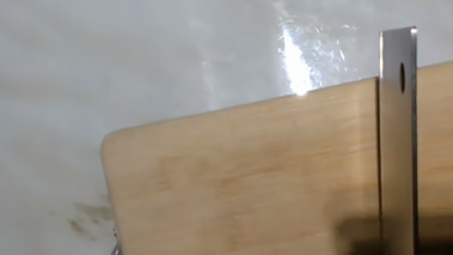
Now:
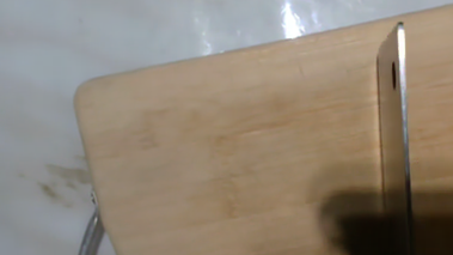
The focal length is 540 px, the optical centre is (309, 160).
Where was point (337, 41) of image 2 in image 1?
[325, 98]
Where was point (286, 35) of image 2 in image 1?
[281, 92]
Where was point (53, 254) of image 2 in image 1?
out of view
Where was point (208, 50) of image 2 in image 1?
[215, 105]
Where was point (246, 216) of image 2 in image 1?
[247, 248]
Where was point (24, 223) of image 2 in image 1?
[54, 254]
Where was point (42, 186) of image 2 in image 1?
[70, 222]
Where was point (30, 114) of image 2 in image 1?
[62, 160]
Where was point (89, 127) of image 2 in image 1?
[113, 172]
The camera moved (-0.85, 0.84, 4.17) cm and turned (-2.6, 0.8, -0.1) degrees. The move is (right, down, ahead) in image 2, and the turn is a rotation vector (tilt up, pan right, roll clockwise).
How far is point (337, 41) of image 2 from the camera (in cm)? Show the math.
In image 1: (325, 98)
Lens distortion: small
Corrected for the turn = (325, 98) rotated by (2.6, -0.8, 0.1) degrees = (318, 73)
Parallax in y = 73 − 41 = 32 px
Pixels from centre = 73 − 160 = -87 px
Depth = (focal length × move down − pixels from centre × move ahead) / parallax = (540 × 0.84 − (-87) × 4.17) / 32 = (453.6 − (-362.79)) / 32 = 816.39 / 32 = 25.5 cm
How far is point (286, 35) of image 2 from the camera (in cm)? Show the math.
In image 1: (281, 92)
Lens distortion: small
Corrected for the turn = (281, 92) rotated by (2.6, -0.8, 0.1) degrees = (273, 67)
Parallax in y = 67 − 35 = 32 px
Pixels from centre = 67 − 160 = -93 px
Depth = (focal length × move down − pixels from centre × move ahead) / parallax = (540 × 0.84 − (-93) × 4.17) / 32 = (453.6 − (-387.81)) / 32 = 841.41 / 32 = 26.3 cm
